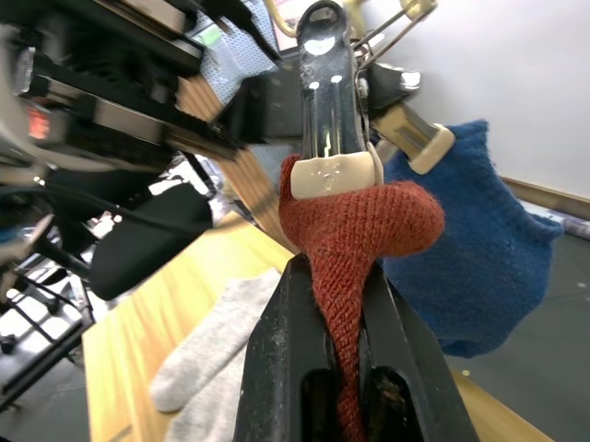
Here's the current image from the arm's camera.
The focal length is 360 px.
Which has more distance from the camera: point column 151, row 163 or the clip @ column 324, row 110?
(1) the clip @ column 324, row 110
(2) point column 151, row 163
2
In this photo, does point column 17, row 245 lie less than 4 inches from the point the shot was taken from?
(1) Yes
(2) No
2
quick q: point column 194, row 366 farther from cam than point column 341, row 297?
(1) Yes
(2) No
1
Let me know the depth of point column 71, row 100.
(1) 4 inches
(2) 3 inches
1
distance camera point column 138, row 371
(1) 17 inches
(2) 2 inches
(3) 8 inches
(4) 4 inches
1
